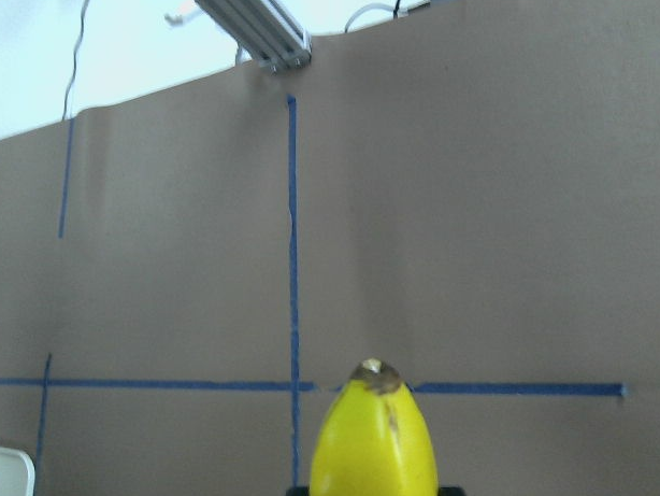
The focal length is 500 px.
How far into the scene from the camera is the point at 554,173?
1.503 feet

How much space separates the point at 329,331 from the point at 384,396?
15.07 inches

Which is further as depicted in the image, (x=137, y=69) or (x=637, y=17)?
(x=137, y=69)

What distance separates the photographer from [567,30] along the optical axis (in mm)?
477

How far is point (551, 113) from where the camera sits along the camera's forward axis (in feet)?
1.539

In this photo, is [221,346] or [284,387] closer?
[284,387]

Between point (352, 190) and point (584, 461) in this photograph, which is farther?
point (352, 190)

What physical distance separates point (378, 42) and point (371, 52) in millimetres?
13

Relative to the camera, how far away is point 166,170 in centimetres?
67.1

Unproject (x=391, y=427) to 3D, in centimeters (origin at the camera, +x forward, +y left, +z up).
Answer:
(13.9, -1.7, -5.0)

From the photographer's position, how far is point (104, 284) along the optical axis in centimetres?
68.1

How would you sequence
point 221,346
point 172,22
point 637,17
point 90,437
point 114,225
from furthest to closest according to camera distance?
point 172,22, point 114,225, point 90,437, point 221,346, point 637,17

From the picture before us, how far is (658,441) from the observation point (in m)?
0.386

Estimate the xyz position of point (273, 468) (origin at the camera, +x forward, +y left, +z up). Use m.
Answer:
(0.520, 0.059, -0.230)

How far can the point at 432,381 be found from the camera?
0.469m

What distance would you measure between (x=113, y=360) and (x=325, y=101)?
16.77 inches

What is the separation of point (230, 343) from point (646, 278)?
0.419m

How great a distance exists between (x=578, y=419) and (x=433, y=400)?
0.122 metres

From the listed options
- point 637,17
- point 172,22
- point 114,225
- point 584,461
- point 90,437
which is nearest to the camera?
point 584,461

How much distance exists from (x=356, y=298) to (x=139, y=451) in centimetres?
33.2

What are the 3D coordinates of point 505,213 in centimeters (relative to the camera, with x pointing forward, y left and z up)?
(47.0, -16.6, 3.3)

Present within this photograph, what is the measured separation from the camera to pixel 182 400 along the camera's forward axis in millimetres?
587

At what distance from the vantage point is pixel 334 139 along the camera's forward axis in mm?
567
